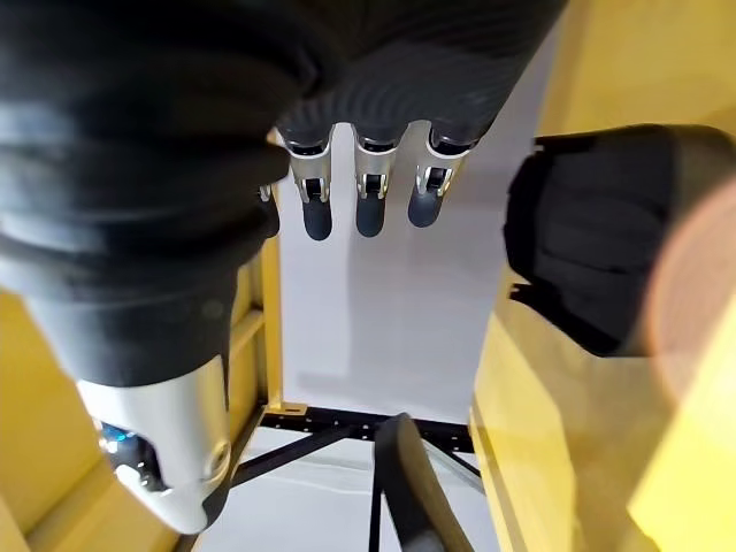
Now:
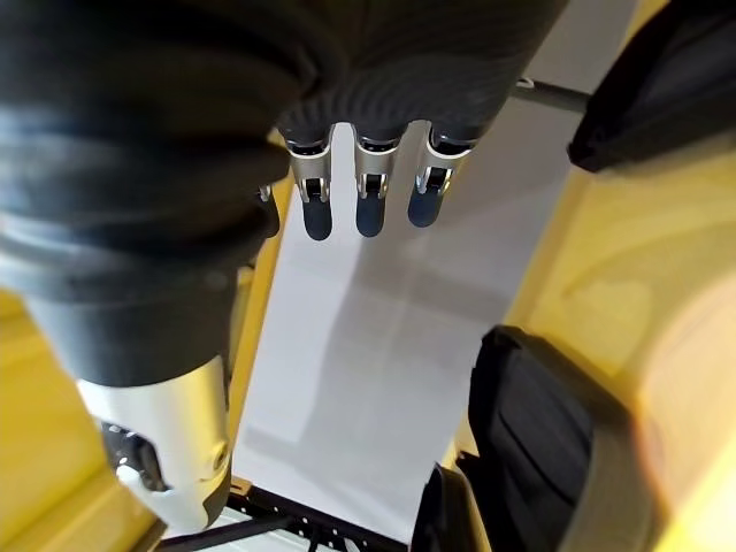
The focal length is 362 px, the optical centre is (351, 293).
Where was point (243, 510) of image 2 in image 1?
[305, 429]
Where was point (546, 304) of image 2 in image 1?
[576, 120]
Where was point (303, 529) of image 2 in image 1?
[365, 433]
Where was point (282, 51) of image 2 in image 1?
on the gripper
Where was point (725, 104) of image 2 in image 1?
out of view
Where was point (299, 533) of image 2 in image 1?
[362, 437]
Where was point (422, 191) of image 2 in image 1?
on the gripper
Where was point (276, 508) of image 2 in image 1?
[336, 421]
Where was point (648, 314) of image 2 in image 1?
[698, 51]
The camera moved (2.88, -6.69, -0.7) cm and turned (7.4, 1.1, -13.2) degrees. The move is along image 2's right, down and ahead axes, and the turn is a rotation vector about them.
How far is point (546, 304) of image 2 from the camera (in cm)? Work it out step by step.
Same point in image 1: (576, 120)
Lens distortion: small
Without the rotation = (576, 120) rotated by (-7.4, -1.1, 13.2) degrees = (584, 227)
Parallax in y = 227 - 304 = -77 px
Pixels from centre = 227 - 293 = -66 px
Depth = (focal length × move down - pixels from centre × move ahead) / parallax = (362 × (-6.69) - (-66) × (-0.7)) / (-77) = (-2421.78 - 46.2) / (-77) = -2467.98 / (-77) = 32.1 cm
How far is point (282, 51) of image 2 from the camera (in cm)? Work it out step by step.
Same point in image 1: it moves with the camera, so can't triangulate
Depth by eye ≈ 5.4 cm
